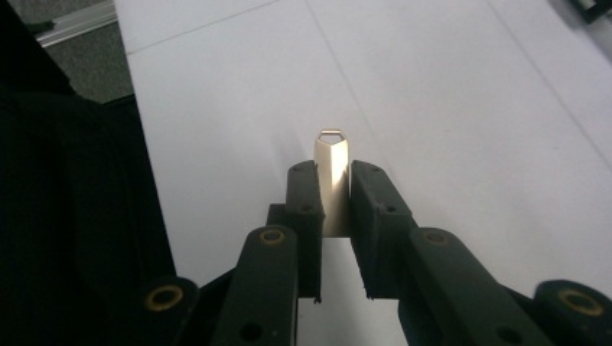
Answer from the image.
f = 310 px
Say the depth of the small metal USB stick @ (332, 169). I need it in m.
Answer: 0.09
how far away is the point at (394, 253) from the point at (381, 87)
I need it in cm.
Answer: 11
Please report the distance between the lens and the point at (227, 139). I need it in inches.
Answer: 6
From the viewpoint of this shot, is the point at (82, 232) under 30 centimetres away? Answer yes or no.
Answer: Yes.
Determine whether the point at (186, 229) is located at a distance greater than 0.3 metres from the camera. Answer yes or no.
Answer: No.
